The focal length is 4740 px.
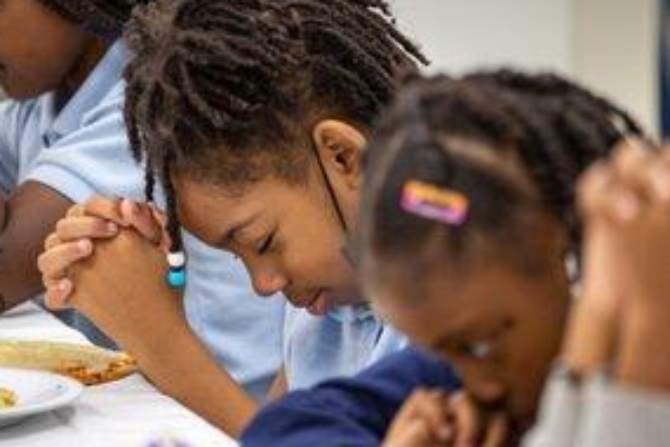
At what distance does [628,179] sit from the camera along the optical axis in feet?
8.37

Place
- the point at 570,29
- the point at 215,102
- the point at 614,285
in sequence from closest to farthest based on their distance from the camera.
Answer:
the point at 614,285
the point at 215,102
the point at 570,29

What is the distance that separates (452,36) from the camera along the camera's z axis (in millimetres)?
6720

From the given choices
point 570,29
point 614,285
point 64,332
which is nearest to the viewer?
point 614,285

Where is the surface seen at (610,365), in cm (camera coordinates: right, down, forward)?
(15, 8, 264)

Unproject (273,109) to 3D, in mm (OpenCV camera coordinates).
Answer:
(-51, -95, 3952)

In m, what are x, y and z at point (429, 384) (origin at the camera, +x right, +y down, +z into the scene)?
(0.07, 0.12, 3.51)

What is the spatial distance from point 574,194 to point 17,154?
2446 millimetres

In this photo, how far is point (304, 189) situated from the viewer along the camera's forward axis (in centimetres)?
393

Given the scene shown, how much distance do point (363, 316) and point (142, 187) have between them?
0.70 meters

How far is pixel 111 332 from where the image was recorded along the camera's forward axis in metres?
4.18

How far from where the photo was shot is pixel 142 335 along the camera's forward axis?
414 centimetres

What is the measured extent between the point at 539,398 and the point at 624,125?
299 mm

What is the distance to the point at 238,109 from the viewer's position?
393 cm

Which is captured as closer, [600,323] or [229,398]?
[600,323]

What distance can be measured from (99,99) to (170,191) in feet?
3.11

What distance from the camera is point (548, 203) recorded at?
3.02 meters

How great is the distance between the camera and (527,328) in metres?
2.99

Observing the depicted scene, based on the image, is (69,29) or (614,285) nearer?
(614,285)

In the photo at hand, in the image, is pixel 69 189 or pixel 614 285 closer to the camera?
pixel 614 285

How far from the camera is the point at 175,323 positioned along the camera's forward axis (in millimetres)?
4140

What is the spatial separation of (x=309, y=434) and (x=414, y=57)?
31.6 inches

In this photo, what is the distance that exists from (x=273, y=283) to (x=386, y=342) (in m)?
0.16
